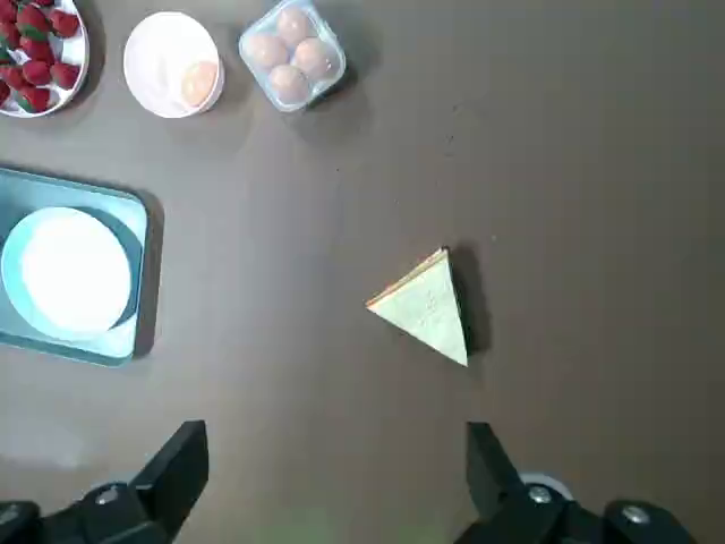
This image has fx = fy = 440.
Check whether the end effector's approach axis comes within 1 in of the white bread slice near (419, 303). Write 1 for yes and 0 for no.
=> 0
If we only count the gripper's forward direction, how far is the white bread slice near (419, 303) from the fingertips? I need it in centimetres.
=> 38.2 cm
